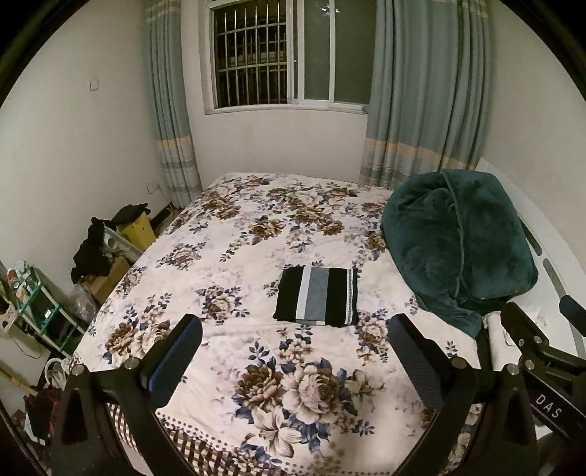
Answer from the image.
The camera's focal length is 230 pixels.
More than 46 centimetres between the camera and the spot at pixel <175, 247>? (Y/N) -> Y
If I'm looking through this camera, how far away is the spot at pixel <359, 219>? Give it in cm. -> Approximately 111.7 centimetres.
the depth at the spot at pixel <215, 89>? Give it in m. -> Depth: 1.469 metres.
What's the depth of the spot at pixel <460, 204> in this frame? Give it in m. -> 0.800 metres.
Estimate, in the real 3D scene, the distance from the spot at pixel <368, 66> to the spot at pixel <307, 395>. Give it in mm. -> Straight line: 1846 millimetres.
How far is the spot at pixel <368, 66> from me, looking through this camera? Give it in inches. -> Close to 44.4 inches.
